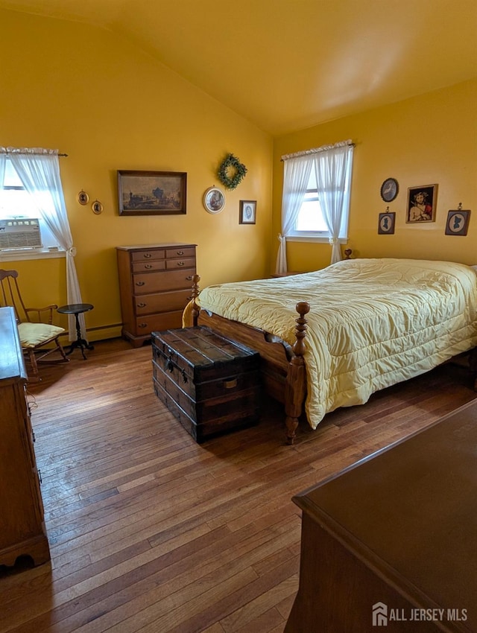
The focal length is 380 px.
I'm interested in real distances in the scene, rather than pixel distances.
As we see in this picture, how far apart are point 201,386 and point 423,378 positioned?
225cm

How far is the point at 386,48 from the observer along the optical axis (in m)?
3.29

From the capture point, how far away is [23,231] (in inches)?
160

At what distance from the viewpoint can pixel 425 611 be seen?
1.79ft

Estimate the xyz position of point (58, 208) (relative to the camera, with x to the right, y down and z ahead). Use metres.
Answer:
(-1.95, -1.17, 4.14)

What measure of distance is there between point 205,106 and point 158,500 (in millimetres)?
4708

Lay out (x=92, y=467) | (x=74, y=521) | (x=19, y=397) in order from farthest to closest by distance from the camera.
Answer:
(x=92, y=467), (x=74, y=521), (x=19, y=397)

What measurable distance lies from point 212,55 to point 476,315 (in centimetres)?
377

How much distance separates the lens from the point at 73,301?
4.35m

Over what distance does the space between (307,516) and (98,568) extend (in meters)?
1.41

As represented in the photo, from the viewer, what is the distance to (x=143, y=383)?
11.6ft

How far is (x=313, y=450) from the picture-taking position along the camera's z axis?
2496 millimetres

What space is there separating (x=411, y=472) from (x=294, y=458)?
1697mm

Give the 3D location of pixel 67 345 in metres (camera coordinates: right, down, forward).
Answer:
(-2.00, 0.34, 4.47)

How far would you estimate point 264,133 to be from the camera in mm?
5539

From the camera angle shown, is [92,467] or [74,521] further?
[92,467]

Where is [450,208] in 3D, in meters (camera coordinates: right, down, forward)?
(2.05, -1.05, 3.70)

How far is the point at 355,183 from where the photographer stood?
14.9 ft

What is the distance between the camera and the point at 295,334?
2.40 meters

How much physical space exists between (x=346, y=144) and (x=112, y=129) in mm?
2718

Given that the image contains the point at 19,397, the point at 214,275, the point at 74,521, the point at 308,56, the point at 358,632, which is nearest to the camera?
the point at 358,632

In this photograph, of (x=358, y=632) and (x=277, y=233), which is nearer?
(x=358, y=632)

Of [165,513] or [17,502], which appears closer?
[17,502]
